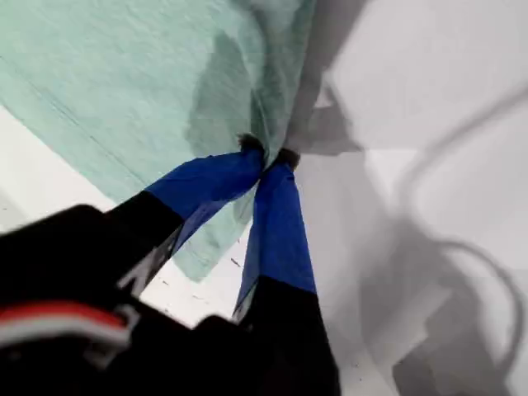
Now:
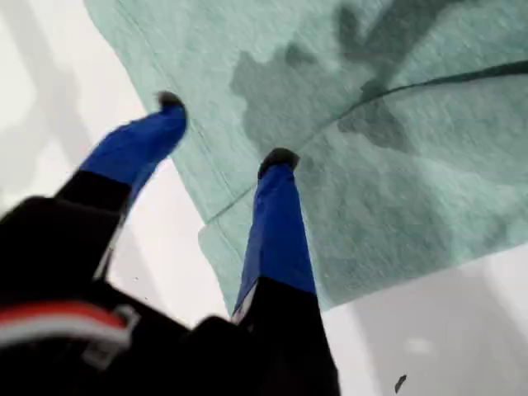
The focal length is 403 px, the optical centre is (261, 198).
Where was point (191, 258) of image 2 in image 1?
[47, 174]
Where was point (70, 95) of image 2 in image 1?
out of view
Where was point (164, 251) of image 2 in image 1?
[27, 181]
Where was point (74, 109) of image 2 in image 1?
out of view
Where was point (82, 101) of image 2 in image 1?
out of view
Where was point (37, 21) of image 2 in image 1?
out of view
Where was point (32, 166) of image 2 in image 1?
out of view
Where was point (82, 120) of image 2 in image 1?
out of view
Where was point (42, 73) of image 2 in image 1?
out of view
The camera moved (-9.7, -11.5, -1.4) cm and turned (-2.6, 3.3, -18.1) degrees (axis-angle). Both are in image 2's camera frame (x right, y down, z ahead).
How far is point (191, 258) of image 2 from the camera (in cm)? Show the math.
Match in image 1: (47, 174)
Lens distortion: small
With the camera's turn undone = (47, 174) rotated by (2.6, -3.3, 18.1) degrees = (37, 83)
Disparity in y = 83 − 258 = -175 px
Pixels from centre = 83 − 198 = -115 px
Depth = (focal length × move down − pixels from centre × move ahead) / disparity = (403 × (-11.5) − (-115) × (-1.4)) / (-175) = (-4634.5 − 161) / (-175) = -4795.5 / (-175) = 27.4 cm
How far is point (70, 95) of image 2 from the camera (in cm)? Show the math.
Match in image 1: out of view, so can't triangulate
Depth by eye ≈ 28.5 cm
